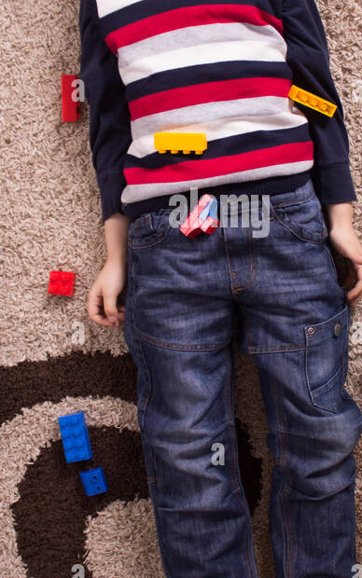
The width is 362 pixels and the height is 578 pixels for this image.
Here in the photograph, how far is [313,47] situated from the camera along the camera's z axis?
42.9 inches

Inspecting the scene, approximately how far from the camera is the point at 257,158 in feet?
3.42

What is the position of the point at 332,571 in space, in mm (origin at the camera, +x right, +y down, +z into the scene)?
(214, 395, 1105)

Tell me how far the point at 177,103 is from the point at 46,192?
0.95ft

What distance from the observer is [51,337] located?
123cm

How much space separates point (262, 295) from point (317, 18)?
0.41m

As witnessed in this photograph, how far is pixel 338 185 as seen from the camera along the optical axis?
1.11 metres

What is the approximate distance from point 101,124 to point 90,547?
637 millimetres

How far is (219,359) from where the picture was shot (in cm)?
111

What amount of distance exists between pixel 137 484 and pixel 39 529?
0.54 feet

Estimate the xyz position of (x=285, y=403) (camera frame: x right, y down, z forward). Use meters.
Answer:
(0.14, 0.16, 1.08)

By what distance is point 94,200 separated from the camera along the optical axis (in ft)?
4.00

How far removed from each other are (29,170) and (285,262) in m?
0.44

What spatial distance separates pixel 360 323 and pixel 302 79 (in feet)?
1.25

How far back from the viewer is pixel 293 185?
3.51 feet

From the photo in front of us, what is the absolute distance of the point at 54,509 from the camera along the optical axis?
1.22 meters

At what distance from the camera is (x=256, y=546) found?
47.5 inches

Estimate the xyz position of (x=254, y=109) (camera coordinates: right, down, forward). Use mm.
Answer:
(100, -244, 1046)
